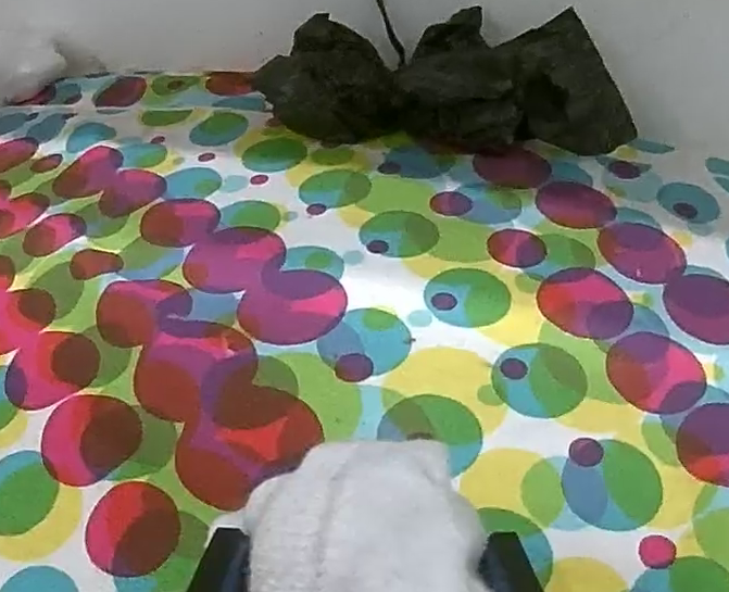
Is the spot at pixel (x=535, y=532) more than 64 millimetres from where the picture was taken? Yes.
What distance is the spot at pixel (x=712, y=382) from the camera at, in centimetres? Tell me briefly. The depth of the spot at pixel (x=712, y=382) is 16.3 centimetres.
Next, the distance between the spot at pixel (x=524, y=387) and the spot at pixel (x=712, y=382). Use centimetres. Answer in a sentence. Taking depth into account, the spot at pixel (x=524, y=387) and the spot at pixel (x=712, y=382) are 5.4 centimetres apart.
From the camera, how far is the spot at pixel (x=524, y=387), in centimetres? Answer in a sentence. The z-distance from the camera to the spot at pixel (x=524, y=387) is 16.5 centimetres.
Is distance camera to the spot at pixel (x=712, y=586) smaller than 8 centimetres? No.
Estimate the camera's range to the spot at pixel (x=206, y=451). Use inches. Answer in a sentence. The distance from the camera to the spot at pixel (x=206, y=451) is 6.1 inches.
